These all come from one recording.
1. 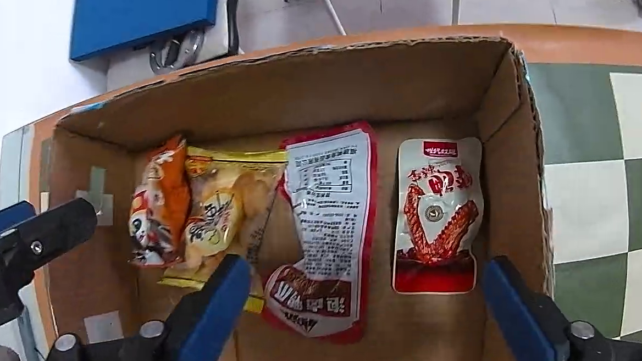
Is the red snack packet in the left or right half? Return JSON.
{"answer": "right"}
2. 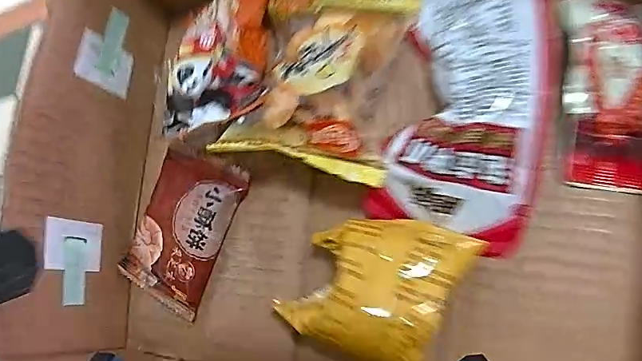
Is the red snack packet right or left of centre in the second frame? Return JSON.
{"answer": "left"}
